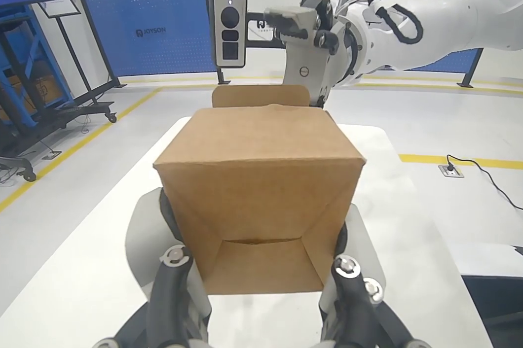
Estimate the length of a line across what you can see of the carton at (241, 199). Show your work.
Actual size: about 7.4 cm
Opposite edges: (170, 202), (352, 195)
Apparent size = sqrt((352 - 170)^2 + (202 - 195)^2) = 182 px
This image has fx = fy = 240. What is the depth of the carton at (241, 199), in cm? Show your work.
Depth = focal length * actual size / apparent size = 240 * 7.4 / 182 = 9.8 cm
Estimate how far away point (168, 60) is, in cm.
294.6
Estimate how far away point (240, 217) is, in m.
0.100
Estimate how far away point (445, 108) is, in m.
2.151
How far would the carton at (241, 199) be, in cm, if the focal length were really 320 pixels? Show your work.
Depth = focal length * actual size / apparent size = 320 * 7.4 / 182 = 13.0 cm
